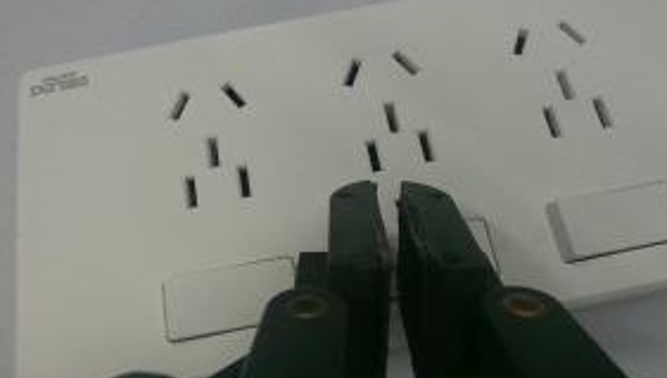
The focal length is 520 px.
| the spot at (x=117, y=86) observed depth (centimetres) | 13.3 |
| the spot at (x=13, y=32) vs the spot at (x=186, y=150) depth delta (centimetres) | 4.4 |
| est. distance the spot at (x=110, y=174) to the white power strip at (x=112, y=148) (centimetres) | 0.7 |
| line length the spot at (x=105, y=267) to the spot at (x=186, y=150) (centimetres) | 3.2 |
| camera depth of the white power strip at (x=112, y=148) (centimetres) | 12.7 |
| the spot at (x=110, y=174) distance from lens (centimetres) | 12.5 |
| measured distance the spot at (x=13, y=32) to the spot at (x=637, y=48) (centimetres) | 18.6 |
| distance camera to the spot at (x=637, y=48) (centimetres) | 12.9 |
